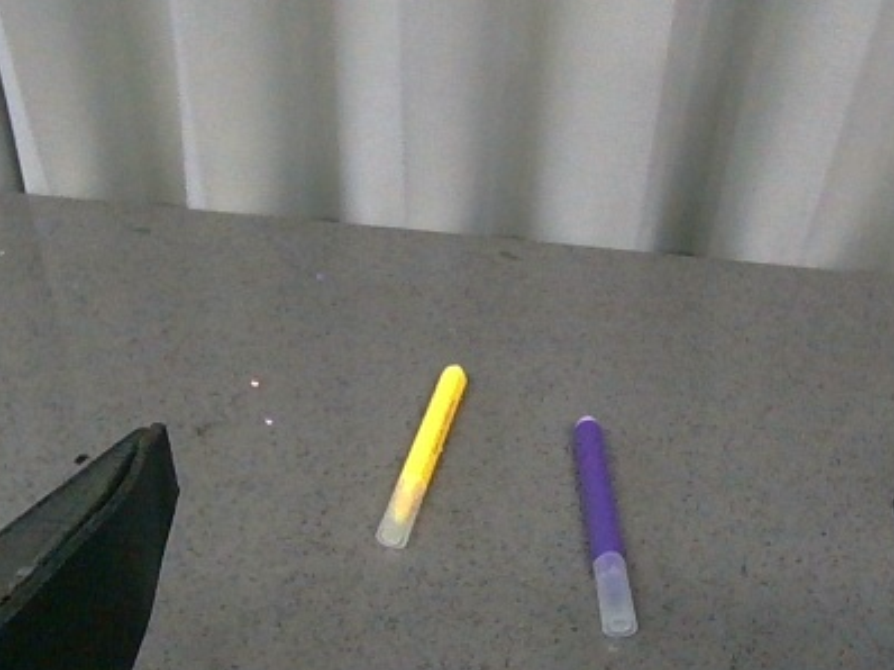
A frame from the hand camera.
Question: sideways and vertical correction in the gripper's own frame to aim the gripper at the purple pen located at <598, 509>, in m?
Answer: You'd move 0.07 meters right and 0.26 meters down.

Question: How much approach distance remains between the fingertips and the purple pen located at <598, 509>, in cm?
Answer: It's 25 centimeters.

